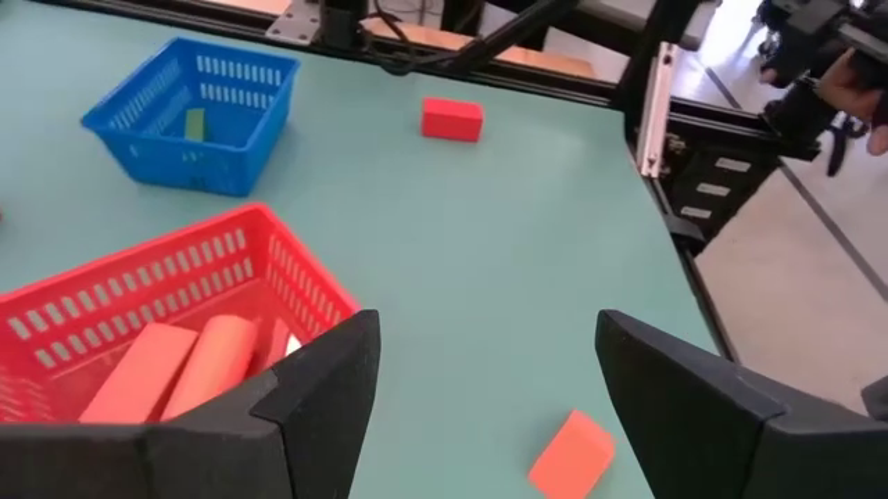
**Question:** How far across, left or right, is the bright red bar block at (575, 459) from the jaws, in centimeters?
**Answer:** Looks like 6.1 cm right.

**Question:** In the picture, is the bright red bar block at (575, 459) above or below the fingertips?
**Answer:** In the picture, the bright red bar block at (575, 459) is below the fingertips.

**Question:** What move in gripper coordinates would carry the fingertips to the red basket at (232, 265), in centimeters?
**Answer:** The gripper should go 14.8 cm left, 4.9 cm down and 16.9 cm forward.

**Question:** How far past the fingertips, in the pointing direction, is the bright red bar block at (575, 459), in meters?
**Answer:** Close to 0.099 m.

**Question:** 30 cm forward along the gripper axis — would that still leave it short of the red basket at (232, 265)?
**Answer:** No

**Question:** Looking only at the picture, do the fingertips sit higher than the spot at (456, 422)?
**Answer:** Yes.

